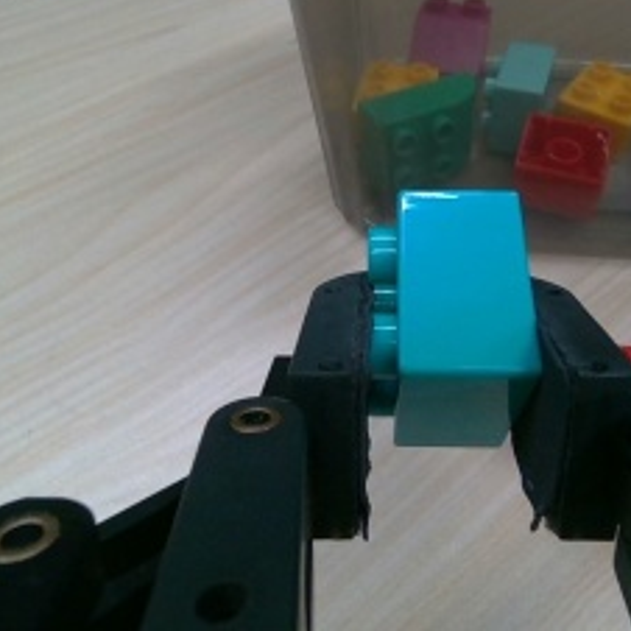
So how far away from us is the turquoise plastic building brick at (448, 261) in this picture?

about 3.7 inches

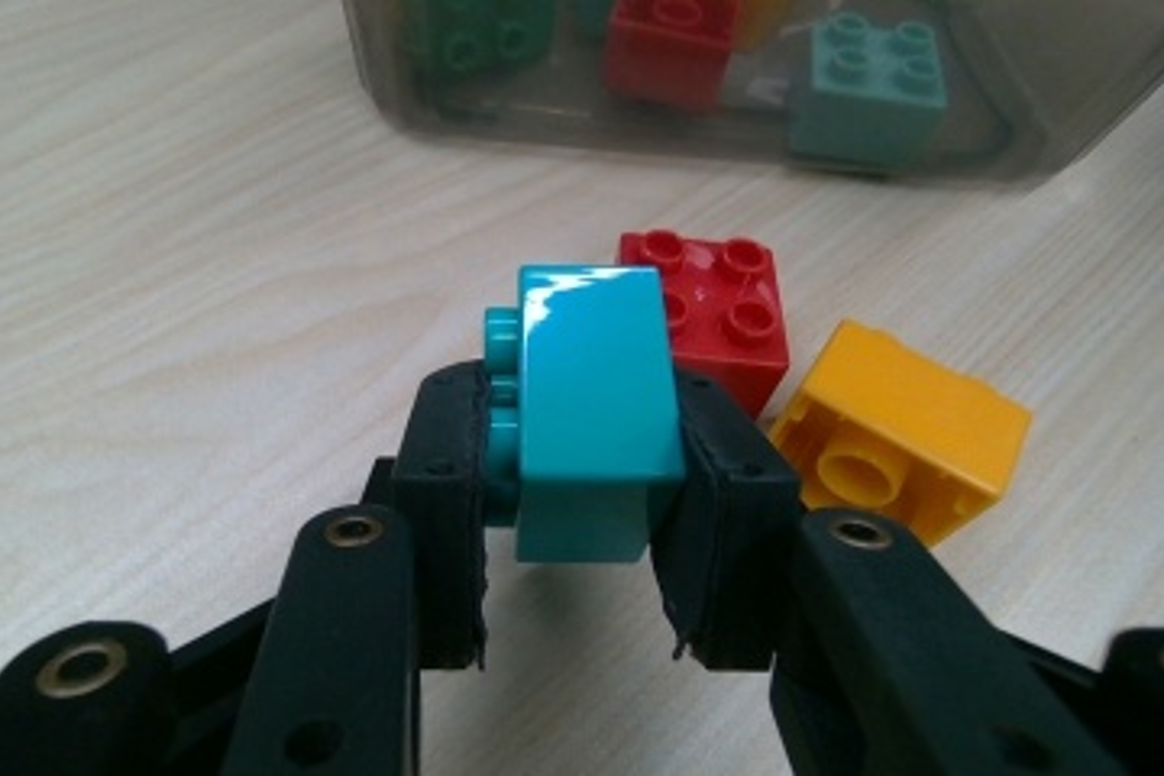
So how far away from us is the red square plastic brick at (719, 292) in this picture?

about 5.5 inches

